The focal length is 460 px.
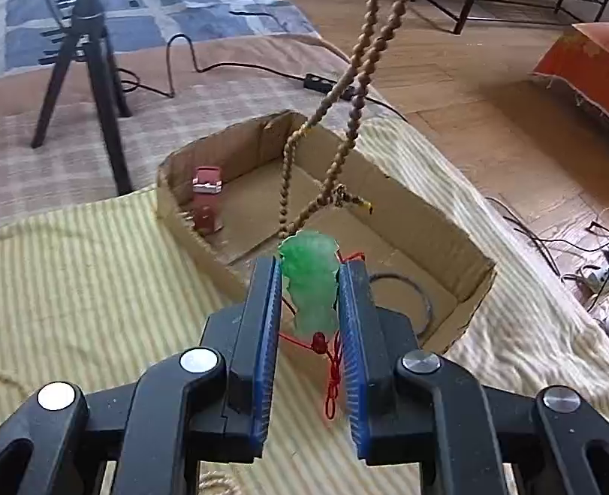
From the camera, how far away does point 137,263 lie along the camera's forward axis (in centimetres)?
37.7

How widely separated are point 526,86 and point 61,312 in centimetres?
174.3

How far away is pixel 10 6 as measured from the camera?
62.3 cm

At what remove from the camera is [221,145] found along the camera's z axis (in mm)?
418

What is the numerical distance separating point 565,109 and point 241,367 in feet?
6.015

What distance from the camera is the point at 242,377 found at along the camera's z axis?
3.02 inches

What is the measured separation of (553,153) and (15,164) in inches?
55.36

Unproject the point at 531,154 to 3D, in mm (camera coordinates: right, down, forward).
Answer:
(682, -255, 1252)

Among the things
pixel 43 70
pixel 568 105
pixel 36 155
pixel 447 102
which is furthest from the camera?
pixel 568 105

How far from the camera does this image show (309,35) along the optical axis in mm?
702

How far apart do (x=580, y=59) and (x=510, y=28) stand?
0.742 m

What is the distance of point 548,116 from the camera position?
1436mm

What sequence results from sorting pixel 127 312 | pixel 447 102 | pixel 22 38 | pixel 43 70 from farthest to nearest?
pixel 447 102 → pixel 22 38 → pixel 43 70 → pixel 127 312

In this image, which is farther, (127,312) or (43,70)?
(43,70)

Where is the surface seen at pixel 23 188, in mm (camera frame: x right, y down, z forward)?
(-276, -46, 393)

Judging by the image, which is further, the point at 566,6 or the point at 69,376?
the point at 566,6

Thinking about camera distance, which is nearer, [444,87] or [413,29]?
[444,87]

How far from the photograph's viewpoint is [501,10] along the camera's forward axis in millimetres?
2101

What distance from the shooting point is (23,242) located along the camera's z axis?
1.170ft

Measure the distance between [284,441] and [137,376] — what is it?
0.115 metres

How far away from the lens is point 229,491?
283 mm

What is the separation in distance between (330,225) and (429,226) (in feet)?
0.311

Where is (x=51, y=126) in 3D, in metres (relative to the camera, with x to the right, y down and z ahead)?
(-0.287, -0.124, 0.453)
